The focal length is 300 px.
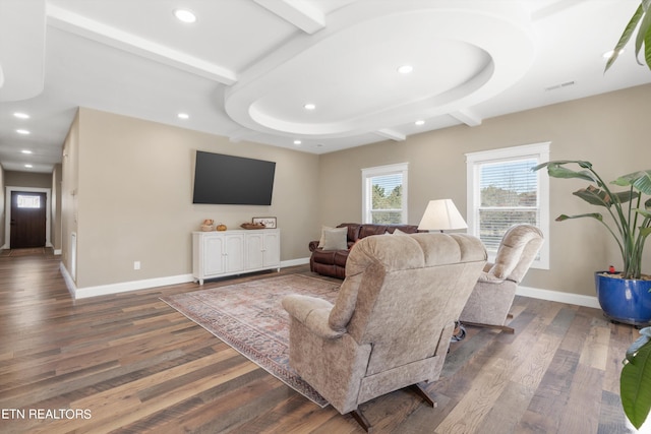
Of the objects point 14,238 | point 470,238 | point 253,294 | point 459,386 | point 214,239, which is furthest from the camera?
point 14,238

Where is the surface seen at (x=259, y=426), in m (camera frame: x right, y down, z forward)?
(-0.36, 1.16, 1.66)

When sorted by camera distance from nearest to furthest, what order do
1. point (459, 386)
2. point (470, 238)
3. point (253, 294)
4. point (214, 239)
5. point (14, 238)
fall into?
point (470, 238) → point (459, 386) → point (253, 294) → point (214, 239) → point (14, 238)

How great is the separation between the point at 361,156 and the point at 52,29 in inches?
195

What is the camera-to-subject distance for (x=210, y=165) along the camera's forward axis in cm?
529

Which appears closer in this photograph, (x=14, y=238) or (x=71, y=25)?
(x=71, y=25)

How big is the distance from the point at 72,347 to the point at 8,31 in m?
2.53

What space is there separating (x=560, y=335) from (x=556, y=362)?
25.8 inches

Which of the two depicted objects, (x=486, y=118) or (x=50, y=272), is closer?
(x=486, y=118)

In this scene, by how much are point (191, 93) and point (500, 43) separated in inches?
130

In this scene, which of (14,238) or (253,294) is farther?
(14,238)

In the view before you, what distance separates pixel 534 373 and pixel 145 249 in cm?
508

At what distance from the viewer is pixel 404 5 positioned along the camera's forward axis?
2027mm

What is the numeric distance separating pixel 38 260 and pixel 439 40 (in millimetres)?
9465

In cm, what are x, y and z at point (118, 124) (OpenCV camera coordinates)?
(-307, -137, 444)

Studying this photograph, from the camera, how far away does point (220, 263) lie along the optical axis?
16.9 feet

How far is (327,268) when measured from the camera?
5449mm

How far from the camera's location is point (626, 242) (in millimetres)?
3186

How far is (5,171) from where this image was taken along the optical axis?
361 inches

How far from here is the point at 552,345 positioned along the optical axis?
2.68 metres

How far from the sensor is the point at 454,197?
4938 mm

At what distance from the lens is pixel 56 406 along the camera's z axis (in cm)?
183

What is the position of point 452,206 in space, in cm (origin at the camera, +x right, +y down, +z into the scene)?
(121, -10, 286)
